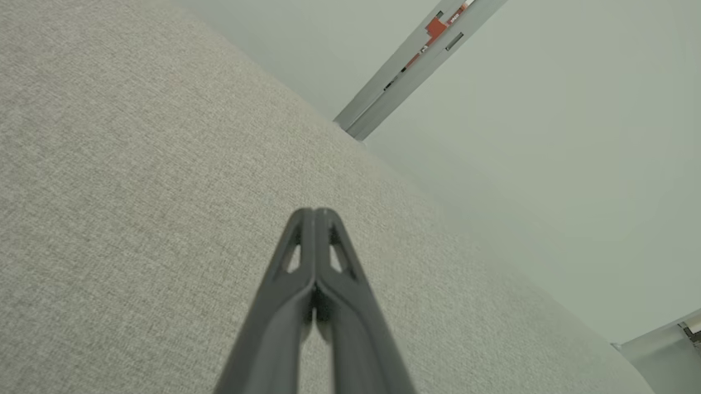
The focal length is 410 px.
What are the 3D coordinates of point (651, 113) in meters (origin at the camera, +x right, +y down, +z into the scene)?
(0.536, -0.149, 0.777)

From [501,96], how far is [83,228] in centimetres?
73.4

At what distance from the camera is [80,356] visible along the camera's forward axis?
13.8cm

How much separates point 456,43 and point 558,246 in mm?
536

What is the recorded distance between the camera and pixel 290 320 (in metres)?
0.07

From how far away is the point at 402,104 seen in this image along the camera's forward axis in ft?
2.53

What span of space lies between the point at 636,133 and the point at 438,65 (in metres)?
0.40

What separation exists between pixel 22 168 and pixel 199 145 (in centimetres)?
10.4

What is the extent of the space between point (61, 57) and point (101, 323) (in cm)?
16.7

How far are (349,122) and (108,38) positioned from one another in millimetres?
556

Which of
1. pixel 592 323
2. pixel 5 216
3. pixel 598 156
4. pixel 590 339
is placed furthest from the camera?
pixel 592 323

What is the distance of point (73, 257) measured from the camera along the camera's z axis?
0.15 metres

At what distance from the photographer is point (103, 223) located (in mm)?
174

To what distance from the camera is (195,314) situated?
17.8 cm

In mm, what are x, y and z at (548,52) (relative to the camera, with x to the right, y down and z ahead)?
(327, -241, 713)

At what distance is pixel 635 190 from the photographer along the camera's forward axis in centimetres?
87.6

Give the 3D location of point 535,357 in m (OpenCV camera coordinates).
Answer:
(0.169, 0.148, 0.388)

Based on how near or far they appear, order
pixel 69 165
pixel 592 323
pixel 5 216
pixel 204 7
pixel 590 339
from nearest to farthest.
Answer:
pixel 5 216 < pixel 69 165 < pixel 590 339 < pixel 204 7 < pixel 592 323

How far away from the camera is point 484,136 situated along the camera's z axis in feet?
2.64

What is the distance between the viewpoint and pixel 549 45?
2.317ft

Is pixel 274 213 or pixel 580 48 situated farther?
pixel 580 48

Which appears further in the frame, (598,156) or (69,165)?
(598,156)

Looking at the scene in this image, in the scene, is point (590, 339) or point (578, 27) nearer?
point (590, 339)
